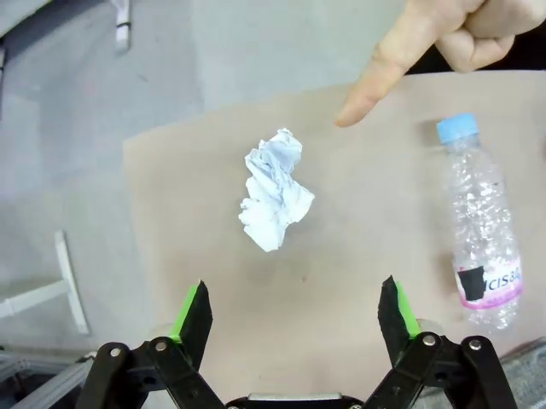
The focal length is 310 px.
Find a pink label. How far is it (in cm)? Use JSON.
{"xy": [501, 287], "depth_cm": 17.5}
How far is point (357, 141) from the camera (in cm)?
23.0
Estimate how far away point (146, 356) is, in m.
0.09
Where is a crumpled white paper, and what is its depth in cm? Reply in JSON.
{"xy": [275, 189], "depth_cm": 21.2}
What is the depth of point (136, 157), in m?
0.24
